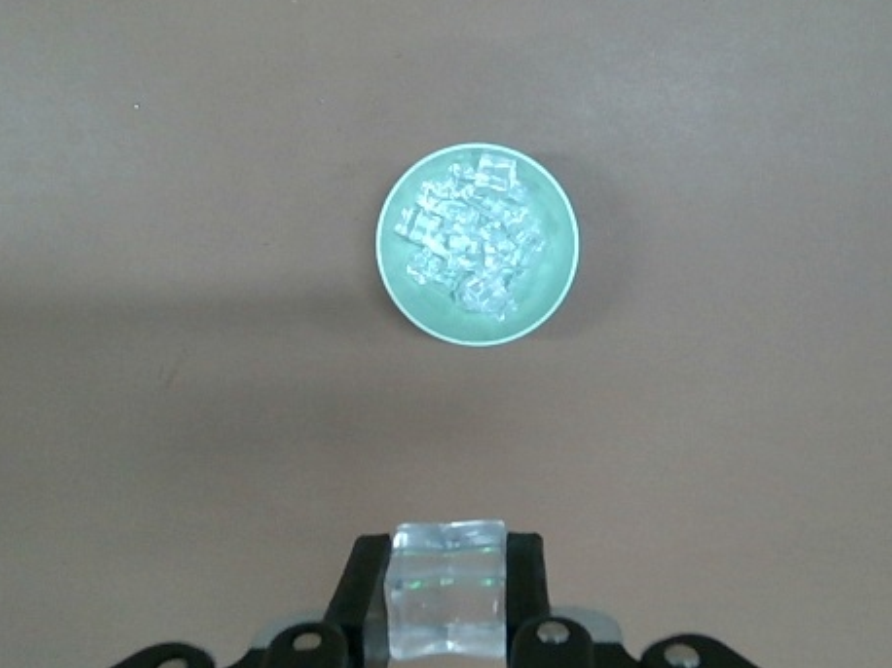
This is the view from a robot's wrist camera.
object width the pale green bowl ... 137 millimetres
estimated depth of the pale green bowl ... 520 millimetres
